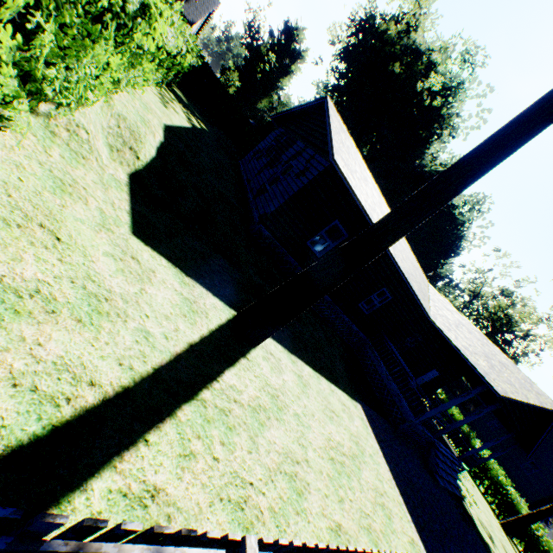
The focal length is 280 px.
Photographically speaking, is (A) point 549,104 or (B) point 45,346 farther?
(A) point 549,104

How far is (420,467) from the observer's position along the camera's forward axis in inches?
490

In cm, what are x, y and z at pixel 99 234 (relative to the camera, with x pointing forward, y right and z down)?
(461, -295, -70)

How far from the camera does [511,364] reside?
1528cm

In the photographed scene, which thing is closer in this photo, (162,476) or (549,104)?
(162,476)

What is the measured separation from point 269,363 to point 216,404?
96.7 inches

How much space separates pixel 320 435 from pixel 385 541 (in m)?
2.50

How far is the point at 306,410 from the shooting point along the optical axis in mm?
6801

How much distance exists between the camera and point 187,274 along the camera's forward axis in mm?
6164

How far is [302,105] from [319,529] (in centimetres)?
1726

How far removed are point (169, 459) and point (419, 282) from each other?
1634cm

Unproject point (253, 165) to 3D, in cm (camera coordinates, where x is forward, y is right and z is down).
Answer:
(1633, -135, -656)

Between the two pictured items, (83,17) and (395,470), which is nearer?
(83,17)

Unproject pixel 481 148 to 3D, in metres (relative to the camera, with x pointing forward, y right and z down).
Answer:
(5.31, 3.94, -2.47)

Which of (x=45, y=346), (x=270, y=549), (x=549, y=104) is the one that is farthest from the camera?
(x=549, y=104)

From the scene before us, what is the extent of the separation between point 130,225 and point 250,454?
4.69 m

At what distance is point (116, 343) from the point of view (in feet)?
11.8

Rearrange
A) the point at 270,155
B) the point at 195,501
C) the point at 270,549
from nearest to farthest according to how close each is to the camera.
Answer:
the point at 270,549
the point at 195,501
the point at 270,155

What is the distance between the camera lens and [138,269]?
488cm

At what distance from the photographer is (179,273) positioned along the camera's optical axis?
5895mm

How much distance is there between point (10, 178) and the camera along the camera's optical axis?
12.6 feet

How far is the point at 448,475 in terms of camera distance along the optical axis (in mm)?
14844

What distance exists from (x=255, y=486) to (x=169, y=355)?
2.29 metres
